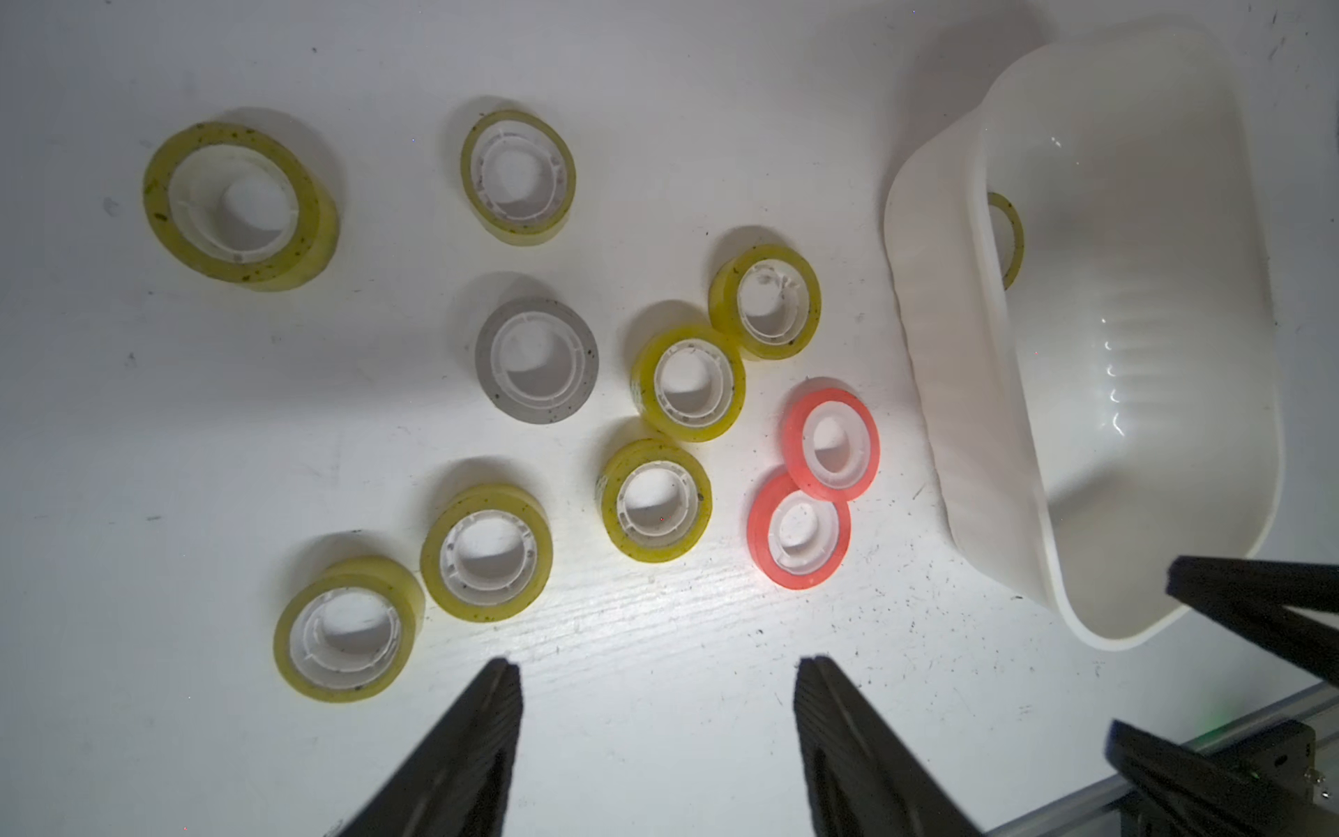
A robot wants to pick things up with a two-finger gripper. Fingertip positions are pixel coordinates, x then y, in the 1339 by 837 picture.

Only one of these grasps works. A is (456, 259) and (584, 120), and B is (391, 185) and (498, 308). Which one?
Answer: A

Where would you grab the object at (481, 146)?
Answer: [[436, 181], [598, 190]]

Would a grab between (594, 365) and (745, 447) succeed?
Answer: No

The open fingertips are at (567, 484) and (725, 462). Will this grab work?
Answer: Yes

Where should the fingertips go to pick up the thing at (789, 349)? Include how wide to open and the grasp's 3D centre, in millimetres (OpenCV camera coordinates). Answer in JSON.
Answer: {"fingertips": [[619, 336], [745, 428]], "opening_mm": 71, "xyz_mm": [10, -11, 212]}

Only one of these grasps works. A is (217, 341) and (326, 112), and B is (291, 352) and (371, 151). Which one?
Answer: A

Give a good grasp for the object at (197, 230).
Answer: [[203, 308], [311, 130]]

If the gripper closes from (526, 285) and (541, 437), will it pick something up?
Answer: Yes

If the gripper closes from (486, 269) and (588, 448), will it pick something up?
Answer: Yes

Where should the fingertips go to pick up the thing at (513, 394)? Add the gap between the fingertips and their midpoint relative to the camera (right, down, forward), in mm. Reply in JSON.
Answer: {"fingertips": [[457, 320], [612, 400]], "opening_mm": 68, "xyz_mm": [-51, -18, 194]}

